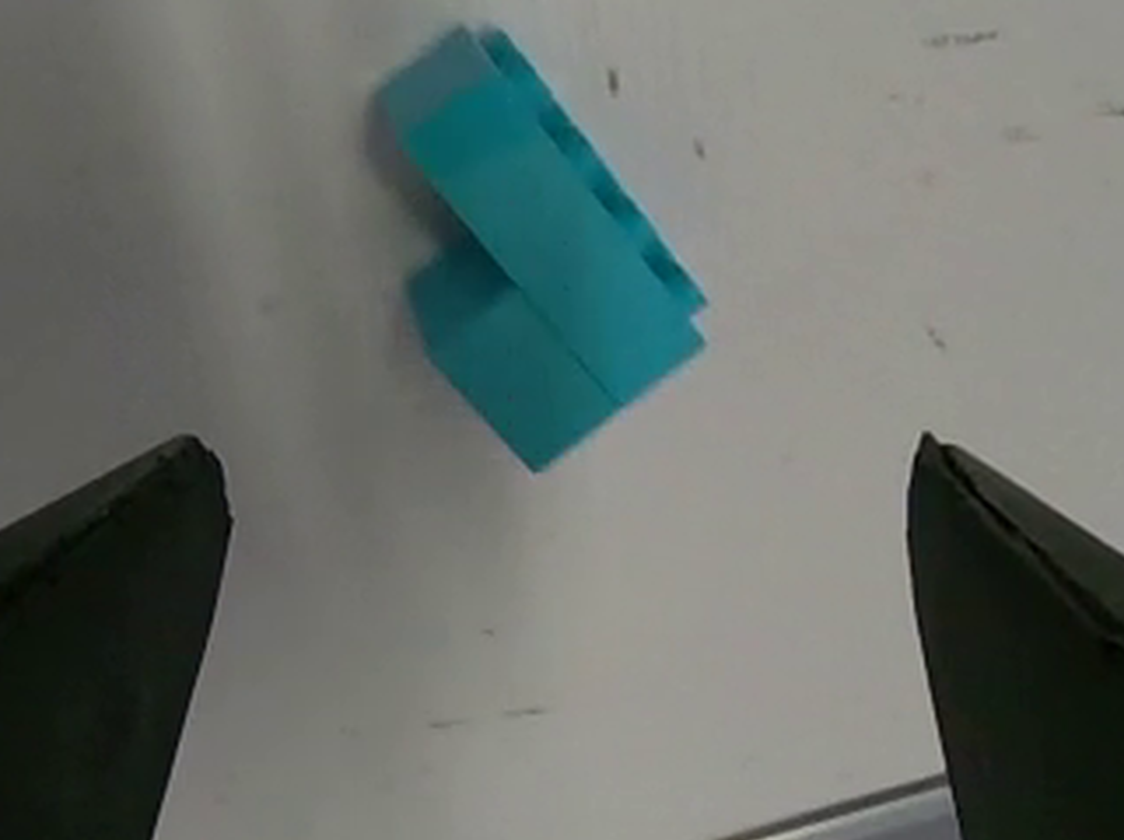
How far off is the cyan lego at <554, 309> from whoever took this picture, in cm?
23.0 cm, roughly.
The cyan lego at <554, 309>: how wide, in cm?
My estimate is 4.2 cm.
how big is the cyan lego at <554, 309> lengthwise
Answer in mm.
It's 69 mm long.
